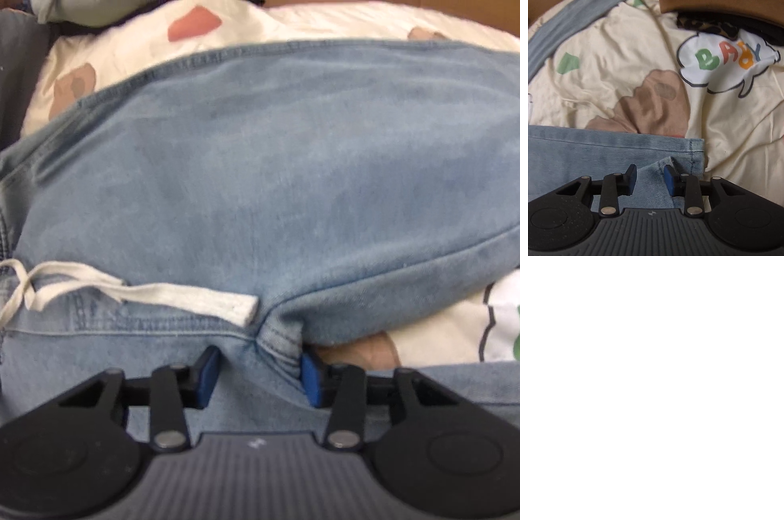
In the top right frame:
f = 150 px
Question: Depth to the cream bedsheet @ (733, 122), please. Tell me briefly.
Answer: Roughly 22 centimeters from the viewpoint.

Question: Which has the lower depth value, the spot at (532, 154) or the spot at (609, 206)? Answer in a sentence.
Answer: The spot at (609, 206) is closer to the camera.

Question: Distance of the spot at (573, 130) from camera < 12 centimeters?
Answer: nope

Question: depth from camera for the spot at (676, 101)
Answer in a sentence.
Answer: I'd estimate 23 centimeters.

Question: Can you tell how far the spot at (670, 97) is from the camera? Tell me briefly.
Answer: Roughly 23 centimeters.

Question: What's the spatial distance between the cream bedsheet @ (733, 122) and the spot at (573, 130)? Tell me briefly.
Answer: 28 centimeters

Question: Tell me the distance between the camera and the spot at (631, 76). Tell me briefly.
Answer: About 24 centimeters from the camera.

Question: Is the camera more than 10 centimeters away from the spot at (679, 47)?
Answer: yep

